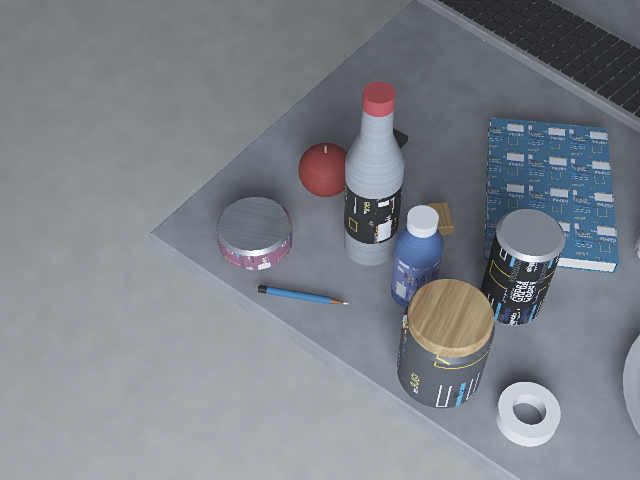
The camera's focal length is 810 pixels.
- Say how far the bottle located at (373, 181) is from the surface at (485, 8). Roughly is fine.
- Estimated: 0.49 m.
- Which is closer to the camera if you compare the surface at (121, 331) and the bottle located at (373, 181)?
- The bottle located at (373, 181).
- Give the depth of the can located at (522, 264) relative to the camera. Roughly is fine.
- I'd estimate 0.77 m.
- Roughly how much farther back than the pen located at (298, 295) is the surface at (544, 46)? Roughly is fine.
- It's 0.23 m farther away.
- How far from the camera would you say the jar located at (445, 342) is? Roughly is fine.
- That's 0.71 m.
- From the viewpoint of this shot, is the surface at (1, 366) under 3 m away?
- yes
